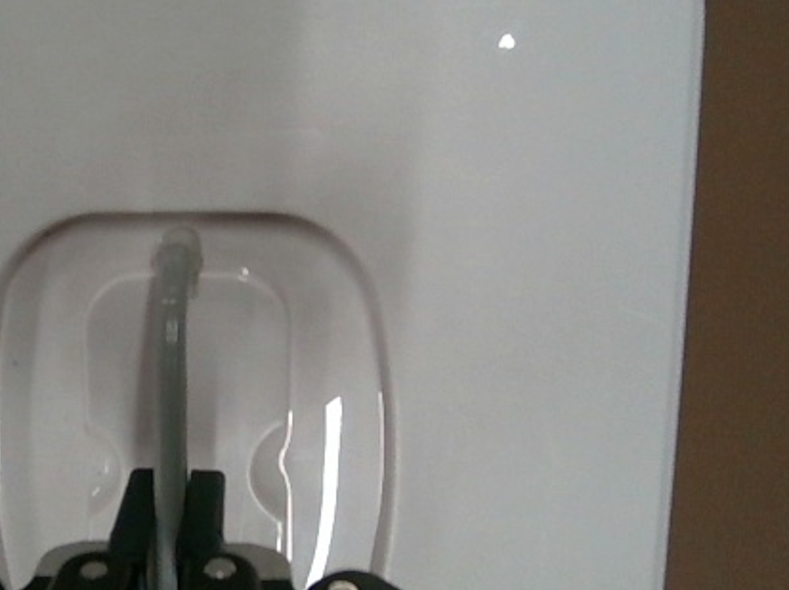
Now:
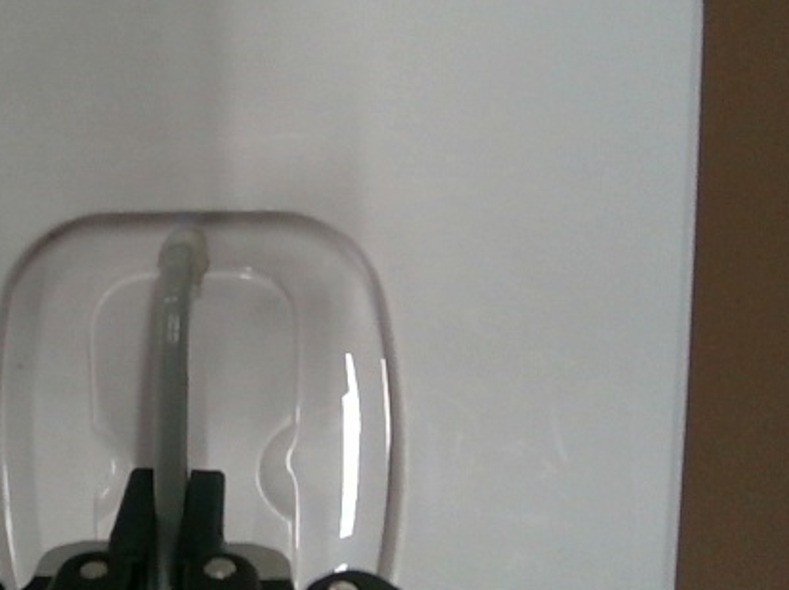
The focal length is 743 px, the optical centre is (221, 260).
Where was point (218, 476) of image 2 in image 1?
on the gripper
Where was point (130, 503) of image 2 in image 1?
on the gripper
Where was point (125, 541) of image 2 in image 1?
on the gripper
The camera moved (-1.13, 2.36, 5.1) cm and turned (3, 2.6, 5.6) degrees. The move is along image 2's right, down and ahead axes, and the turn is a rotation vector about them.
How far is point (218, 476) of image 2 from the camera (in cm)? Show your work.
Match in image 1: it moves with the camera, so can't triangulate
Depth by eye ≈ 15.8 cm
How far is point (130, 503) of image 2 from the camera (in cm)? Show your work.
Match in image 1: it moves with the camera, so can't triangulate
Depth by eye ≈ 14.6 cm
